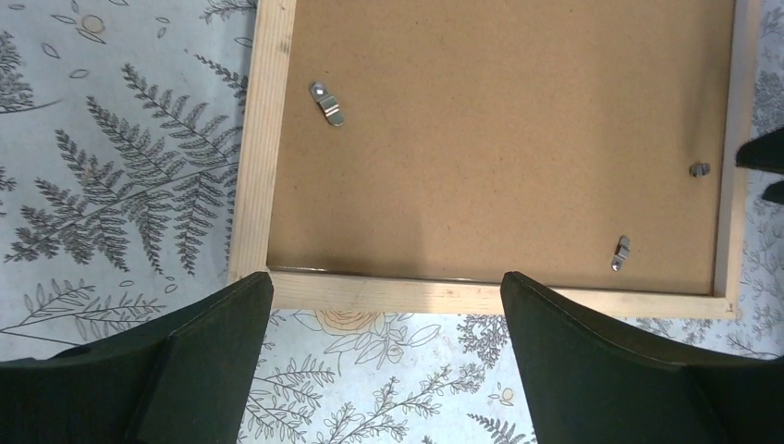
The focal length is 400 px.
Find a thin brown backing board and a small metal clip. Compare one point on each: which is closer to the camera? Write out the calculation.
Thin brown backing board: pixel (534, 110), depth ≈ 22.8 cm
Small metal clip: pixel (324, 99), depth ≈ 18.5 cm
Depths: 18.5 < 22.8
Closer to the camera: small metal clip
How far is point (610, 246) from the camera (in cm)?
24.8
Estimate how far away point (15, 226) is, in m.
0.153
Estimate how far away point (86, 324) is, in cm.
16.2
